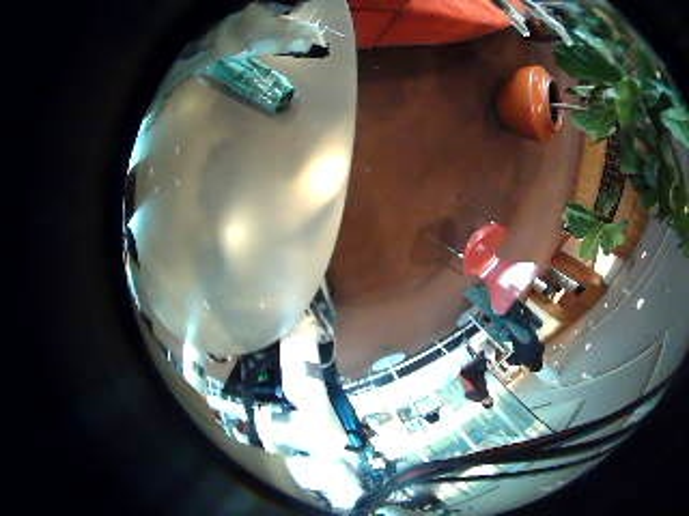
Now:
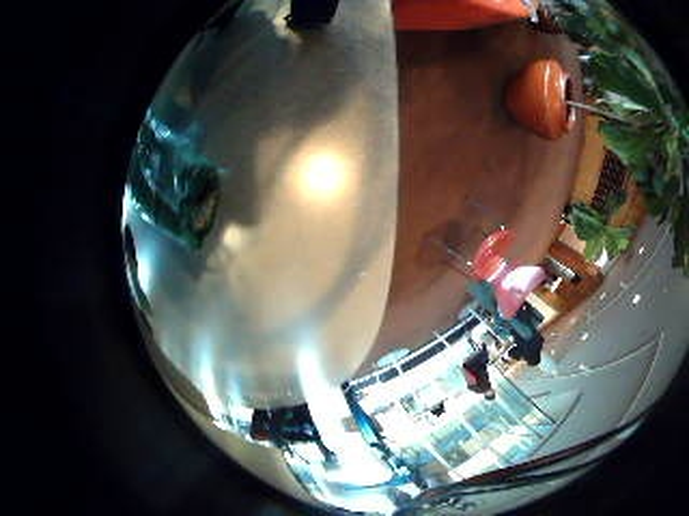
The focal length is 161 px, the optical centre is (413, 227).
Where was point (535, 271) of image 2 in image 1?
[531, 269]
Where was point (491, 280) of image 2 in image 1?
[485, 276]
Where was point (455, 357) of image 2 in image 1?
[454, 367]
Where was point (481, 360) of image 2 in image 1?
[478, 366]
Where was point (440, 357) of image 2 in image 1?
[438, 365]
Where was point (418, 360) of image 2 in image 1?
[415, 366]
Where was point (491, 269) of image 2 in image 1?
[484, 264]
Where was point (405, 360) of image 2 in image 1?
[401, 366]
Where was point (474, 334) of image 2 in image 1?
[473, 342]
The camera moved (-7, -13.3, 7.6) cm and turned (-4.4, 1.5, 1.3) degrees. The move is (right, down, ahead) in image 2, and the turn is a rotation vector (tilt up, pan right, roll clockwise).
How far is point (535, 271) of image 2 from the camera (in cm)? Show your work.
In image 1: (531, 269)
Lens distortion: too large to triangulate
Estimated depth ≈ 101.4 cm
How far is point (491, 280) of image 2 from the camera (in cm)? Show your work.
In image 1: (485, 276)
Lens distortion: too large to triangulate
Estimated depth ≈ 115.7 cm
